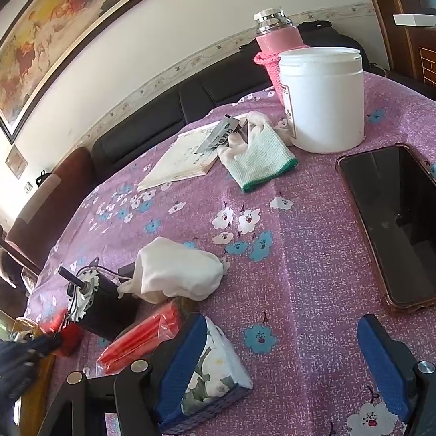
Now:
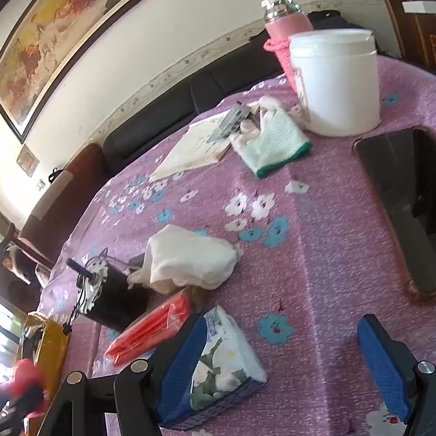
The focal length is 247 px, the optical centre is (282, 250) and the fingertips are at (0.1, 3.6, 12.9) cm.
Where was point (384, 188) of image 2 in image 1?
[365, 205]
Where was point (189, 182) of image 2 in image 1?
[177, 193]
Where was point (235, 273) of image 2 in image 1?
[222, 286]
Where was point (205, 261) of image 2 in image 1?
[193, 274]
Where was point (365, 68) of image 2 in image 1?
[351, 87]
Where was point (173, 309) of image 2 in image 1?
[163, 320]
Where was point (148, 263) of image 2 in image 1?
[138, 274]
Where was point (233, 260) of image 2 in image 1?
[220, 273]
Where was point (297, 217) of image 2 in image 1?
[281, 232]
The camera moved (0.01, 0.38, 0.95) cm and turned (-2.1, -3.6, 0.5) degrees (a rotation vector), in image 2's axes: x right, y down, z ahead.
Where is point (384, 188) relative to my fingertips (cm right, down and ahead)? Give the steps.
Match in image 1: (365, 205)
Lens distortion: too large to triangulate
Depth ≈ 16.1 cm
Right of the camera ≈ 7.3 cm
Down from the camera ≈ -4.4 cm
From the fingertips = (right, down, depth) - fingertips = (7.3, -4.4, 16.1) - (0.1, 3.6, 12.9) = (7.2, -8.0, 3.2) cm
If I closed now, would that point be between the fingertips? no
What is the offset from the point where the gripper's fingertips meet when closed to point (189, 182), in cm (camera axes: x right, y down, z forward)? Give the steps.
Match in image 1: (177, 193)
Lens distortion: too large to triangulate
Depth ≈ 31.5 cm
Right of the camera ≈ -12.8 cm
Down from the camera ≈ -9.4 cm
From the fingertips = (right, down, depth) - fingertips = (-12.8, -9.4, 31.5) - (0.1, 3.6, 12.9) = (-12.9, -13.0, 18.6) cm
If I closed now, would that point be between the fingertips? no
